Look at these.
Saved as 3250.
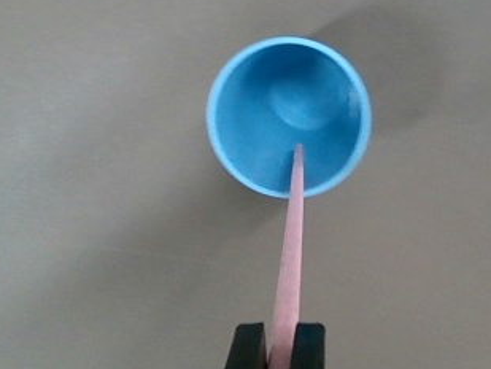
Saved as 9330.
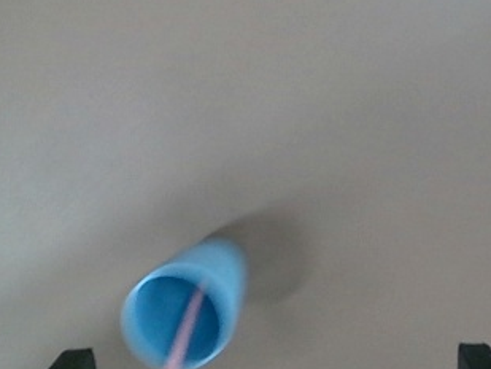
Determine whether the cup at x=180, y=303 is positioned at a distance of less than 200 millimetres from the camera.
No

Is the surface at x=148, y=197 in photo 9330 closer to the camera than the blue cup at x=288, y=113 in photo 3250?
No

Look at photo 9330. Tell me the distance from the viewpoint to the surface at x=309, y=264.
557 millimetres

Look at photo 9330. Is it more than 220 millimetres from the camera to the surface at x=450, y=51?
Yes

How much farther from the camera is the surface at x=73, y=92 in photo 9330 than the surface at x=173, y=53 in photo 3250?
157 millimetres

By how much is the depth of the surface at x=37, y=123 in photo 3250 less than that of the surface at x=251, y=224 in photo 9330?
118 millimetres

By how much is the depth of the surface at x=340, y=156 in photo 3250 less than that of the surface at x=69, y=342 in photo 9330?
311 millimetres

